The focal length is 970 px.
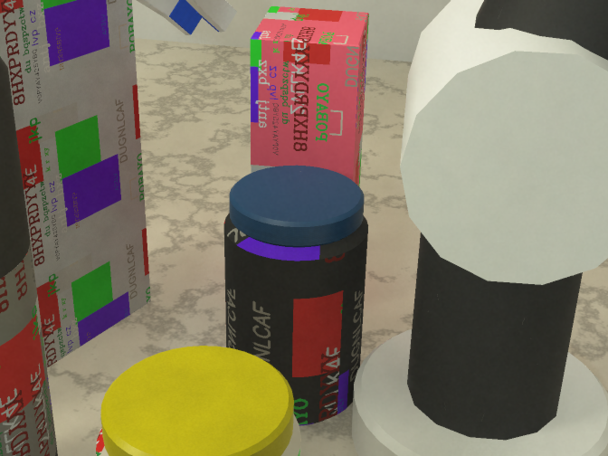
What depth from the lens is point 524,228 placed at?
16.51 inches

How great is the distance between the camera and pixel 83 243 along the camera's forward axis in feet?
1.959

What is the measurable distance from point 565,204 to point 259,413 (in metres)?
0.159

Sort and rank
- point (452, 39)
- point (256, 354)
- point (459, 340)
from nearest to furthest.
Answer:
point (452, 39) → point (459, 340) → point (256, 354)

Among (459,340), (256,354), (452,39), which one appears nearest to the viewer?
(452,39)

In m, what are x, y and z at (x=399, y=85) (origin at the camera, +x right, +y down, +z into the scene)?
(0.106, -0.158, 1.070)

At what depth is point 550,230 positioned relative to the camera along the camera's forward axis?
0.418 meters

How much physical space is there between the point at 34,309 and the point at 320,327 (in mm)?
157

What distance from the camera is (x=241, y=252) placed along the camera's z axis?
511 millimetres

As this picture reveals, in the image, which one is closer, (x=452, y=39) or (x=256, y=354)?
(x=452, y=39)

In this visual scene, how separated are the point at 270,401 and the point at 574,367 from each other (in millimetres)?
246

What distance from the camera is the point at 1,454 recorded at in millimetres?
432

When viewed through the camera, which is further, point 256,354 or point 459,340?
point 256,354

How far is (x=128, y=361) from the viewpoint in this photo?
2.003 feet

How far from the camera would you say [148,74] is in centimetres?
108.0

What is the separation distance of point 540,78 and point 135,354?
1.108 ft

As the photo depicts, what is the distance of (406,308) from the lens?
0.670 metres

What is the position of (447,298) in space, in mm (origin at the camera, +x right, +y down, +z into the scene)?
(71, 34, 473)

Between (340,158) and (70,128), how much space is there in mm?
165

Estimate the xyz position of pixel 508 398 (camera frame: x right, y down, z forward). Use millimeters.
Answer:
(104, 86, 485)

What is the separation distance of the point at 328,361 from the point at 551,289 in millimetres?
137

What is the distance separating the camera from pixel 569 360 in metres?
0.560
